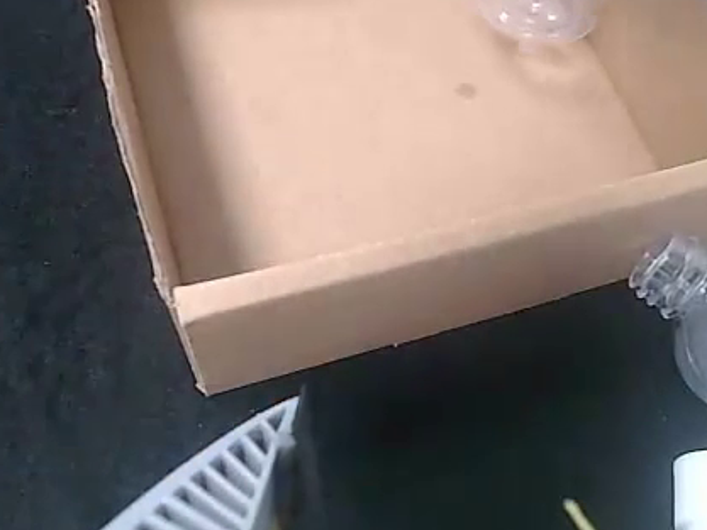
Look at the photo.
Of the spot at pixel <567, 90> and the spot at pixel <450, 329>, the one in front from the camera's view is the spot at pixel <450, 329>.
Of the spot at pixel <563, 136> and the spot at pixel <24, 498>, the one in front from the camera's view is the spot at pixel <24, 498>.
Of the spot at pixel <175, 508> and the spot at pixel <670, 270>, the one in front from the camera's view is the spot at pixel <175, 508>.
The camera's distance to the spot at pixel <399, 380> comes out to 0.206 meters.
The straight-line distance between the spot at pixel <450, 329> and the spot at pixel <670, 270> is 0.060 meters.
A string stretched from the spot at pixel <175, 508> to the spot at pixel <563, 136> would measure 0.187 meters.
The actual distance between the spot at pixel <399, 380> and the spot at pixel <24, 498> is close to 0.095 meters.
